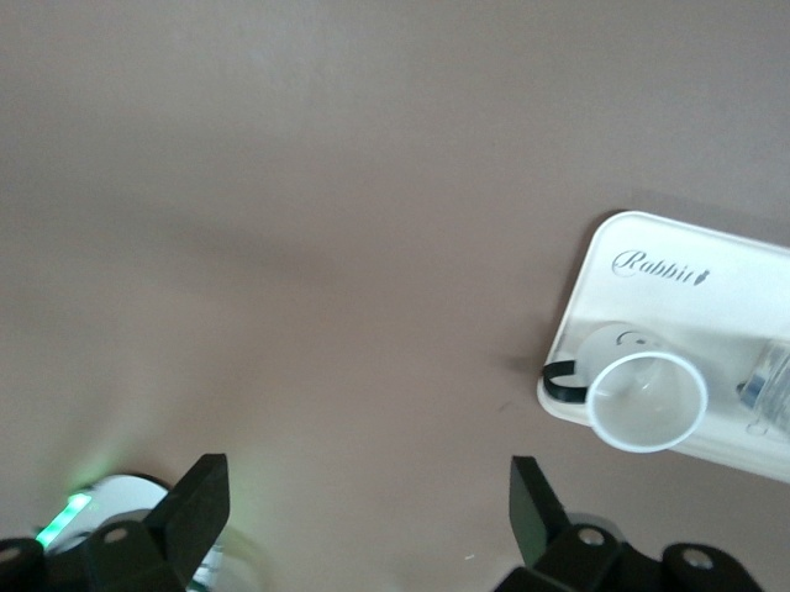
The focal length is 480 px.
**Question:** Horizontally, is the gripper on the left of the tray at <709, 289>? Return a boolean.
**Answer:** true

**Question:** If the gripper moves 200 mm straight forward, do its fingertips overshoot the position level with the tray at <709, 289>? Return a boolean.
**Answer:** false

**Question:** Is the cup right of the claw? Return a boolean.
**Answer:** true

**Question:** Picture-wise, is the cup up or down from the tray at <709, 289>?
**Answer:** down

